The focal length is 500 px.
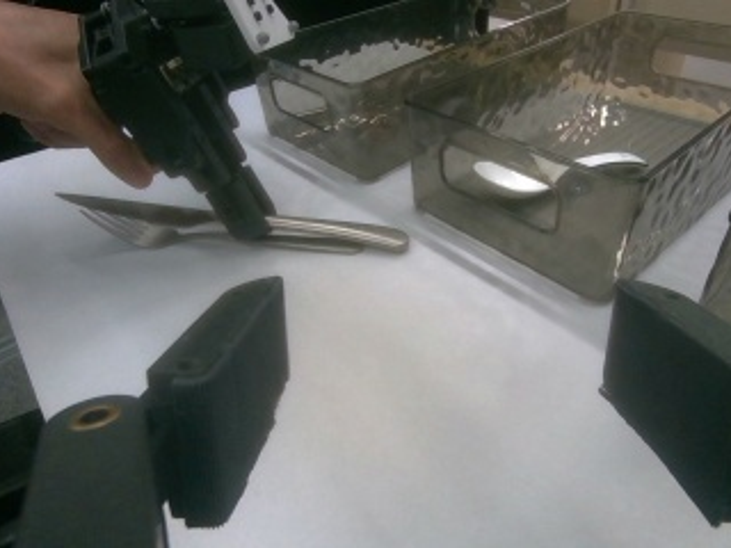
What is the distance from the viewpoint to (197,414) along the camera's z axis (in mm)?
66

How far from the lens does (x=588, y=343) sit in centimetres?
23.9

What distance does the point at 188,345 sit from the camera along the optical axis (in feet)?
0.244

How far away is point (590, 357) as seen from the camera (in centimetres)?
23.3

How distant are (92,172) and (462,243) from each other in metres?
0.328

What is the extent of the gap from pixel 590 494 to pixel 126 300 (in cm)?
26.9

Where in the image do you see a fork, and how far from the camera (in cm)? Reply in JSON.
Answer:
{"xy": [145, 231], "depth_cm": 36.1}

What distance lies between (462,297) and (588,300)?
6.8 centimetres

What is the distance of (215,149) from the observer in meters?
0.308

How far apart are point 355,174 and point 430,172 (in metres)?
0.087

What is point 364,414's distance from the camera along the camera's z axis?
0.738ft

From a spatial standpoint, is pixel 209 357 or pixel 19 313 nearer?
pixel 209 357

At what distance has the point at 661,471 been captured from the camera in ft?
0.611

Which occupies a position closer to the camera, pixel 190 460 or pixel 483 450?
pixel 190 460

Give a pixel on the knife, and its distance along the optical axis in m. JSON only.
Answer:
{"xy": [316, 227], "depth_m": 0.324}

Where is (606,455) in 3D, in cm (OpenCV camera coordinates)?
(9.8, 7.4, 19.5)

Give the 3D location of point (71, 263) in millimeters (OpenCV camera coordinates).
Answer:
(-195, -7, 343)

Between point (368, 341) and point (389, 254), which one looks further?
point (389, 254)

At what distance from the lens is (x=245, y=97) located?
1.783 ft
